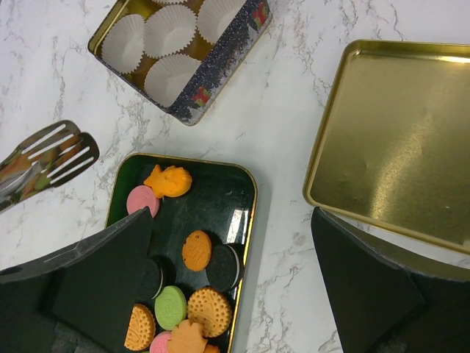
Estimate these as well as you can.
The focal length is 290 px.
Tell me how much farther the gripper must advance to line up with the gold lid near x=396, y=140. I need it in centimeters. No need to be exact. About 12 cm.
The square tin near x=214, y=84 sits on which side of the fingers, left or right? Left.
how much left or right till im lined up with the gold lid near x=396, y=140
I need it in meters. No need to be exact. Right by 0.15 m.
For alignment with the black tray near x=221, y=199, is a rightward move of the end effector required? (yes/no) No.
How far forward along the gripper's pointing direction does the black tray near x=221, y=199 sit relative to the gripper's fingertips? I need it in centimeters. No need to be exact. About 11 cm.
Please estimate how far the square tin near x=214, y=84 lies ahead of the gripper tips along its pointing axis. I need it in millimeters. About 209 mm.
